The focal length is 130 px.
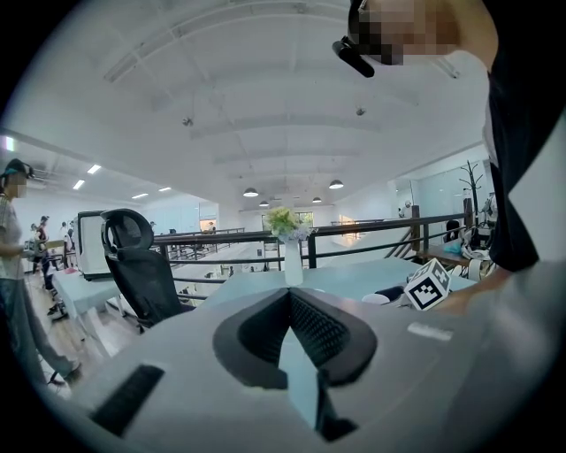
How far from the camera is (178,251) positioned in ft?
10.008

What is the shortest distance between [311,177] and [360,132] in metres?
2.889

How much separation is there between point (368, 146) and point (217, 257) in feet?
20.646

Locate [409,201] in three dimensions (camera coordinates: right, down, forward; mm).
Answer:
(4401, -853, 3814)

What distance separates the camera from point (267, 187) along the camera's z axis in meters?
5.918

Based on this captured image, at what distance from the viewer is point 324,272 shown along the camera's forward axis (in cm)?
80.5

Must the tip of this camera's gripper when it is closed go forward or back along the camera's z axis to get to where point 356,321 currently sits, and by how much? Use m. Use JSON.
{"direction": "back", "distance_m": 0.058}

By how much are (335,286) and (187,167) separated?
4240 mm

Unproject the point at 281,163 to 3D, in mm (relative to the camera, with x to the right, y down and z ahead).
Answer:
(-199, -2295, 4716)

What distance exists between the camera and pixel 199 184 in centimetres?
367.5

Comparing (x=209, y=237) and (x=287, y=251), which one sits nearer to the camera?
(x=287, y=251)

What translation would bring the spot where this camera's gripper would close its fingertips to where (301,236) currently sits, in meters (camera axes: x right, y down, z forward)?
(0.055, -0.001, 0.479)

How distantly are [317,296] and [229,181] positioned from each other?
20.492 ft

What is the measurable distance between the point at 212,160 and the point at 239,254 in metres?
3.739

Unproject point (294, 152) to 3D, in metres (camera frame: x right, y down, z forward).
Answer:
(0.243, -2.515, 4.322)

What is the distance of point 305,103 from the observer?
2363 millimetres

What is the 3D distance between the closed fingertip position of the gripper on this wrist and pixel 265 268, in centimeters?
736.8

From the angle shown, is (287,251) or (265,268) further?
(265,268)

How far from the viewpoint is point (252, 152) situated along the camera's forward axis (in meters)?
4.152

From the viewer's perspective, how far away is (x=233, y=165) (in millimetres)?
4540

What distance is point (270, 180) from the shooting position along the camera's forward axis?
5.664 m

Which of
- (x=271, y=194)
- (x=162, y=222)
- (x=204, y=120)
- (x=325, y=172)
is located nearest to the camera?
(x=204, y=120)

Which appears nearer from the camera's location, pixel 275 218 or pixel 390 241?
pixel 275 218

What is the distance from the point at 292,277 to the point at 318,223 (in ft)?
18.649

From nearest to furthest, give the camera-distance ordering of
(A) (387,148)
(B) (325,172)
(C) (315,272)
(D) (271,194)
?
(C) (315,272)
(A) (387,148)
(B) (325,172)
(D) (271,194)

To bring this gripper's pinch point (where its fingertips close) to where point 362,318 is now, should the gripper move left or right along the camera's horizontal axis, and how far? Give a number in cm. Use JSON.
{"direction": "right", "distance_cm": 2.9}

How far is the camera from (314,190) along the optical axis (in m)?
6.217
